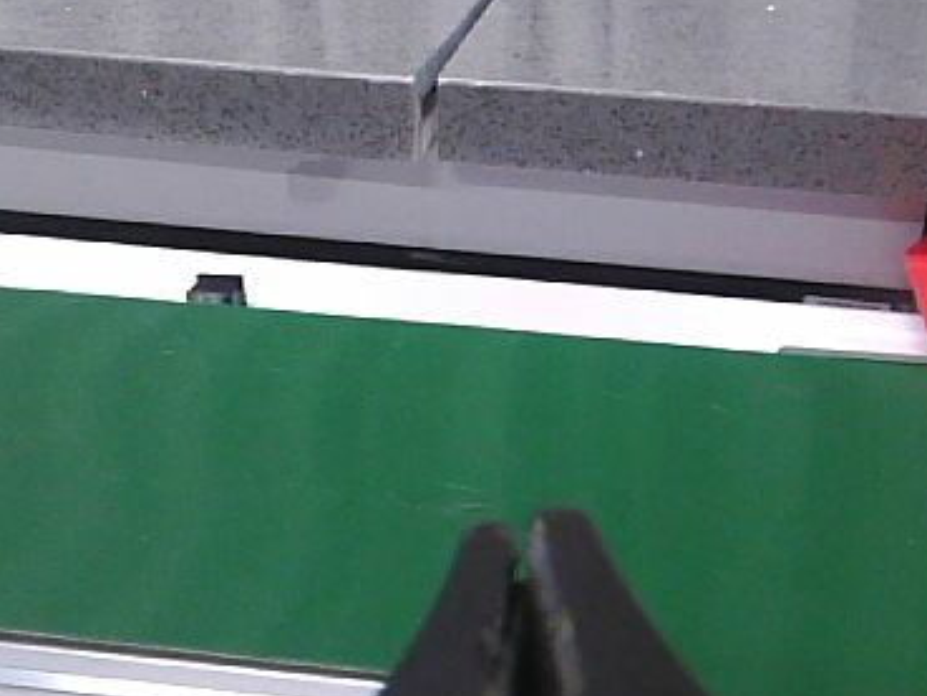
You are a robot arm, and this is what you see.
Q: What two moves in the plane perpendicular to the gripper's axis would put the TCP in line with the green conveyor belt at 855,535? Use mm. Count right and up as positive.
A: +81, -94
